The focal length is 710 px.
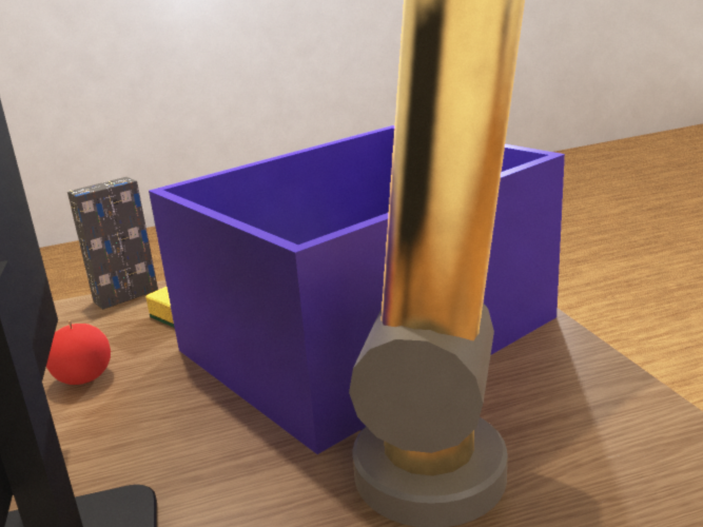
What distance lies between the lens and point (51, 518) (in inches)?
19.91

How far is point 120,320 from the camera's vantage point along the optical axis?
101.7 centimetres

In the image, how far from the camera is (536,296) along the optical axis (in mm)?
894

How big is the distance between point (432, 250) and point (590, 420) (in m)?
0.321

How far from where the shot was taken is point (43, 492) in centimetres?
49.7

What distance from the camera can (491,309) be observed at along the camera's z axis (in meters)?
0.838

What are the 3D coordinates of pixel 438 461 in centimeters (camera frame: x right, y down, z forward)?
(7.6, 17.1, 61.3)

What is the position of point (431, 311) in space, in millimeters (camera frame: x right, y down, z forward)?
(63, 37, 554)

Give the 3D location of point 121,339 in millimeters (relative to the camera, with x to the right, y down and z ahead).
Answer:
(-316, 105, 963)

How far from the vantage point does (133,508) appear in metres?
0.640

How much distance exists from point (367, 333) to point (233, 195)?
0.300m

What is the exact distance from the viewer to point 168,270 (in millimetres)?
868

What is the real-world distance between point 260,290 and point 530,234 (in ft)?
1.136

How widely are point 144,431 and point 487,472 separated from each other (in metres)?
0.373

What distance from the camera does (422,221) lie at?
0.526 m

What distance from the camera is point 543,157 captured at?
0.845m

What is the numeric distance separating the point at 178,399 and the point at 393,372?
0.353 meters

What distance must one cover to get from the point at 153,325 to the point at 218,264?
0.297m
